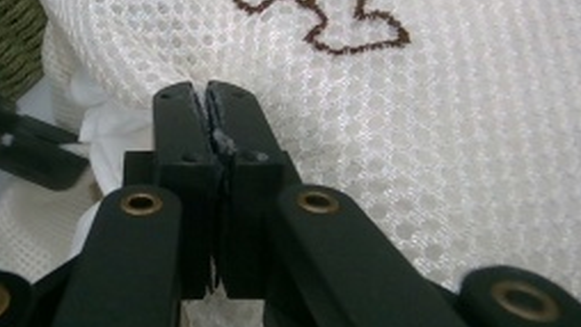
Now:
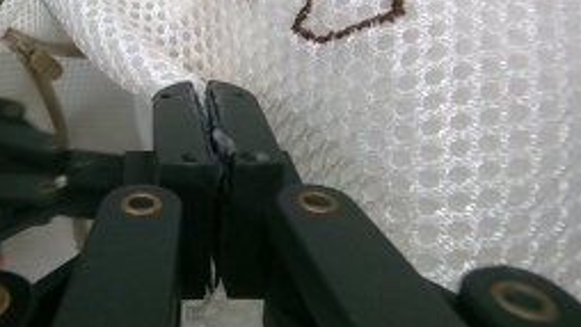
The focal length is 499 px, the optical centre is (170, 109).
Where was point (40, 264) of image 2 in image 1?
hidden
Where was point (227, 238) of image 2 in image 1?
on the gripper
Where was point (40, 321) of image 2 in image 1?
on the gripper
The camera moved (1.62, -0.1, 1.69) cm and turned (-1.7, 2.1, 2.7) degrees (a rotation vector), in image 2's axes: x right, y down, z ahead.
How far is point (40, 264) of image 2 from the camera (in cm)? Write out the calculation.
Match in image 1: hidden, so can't triangulate
Estimated depth ≈ 25.4 cm
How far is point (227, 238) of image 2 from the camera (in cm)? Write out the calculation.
Match in image 1: it moves with the camera, so can't triangulate
Estimated depth ≈ 8.1 cm
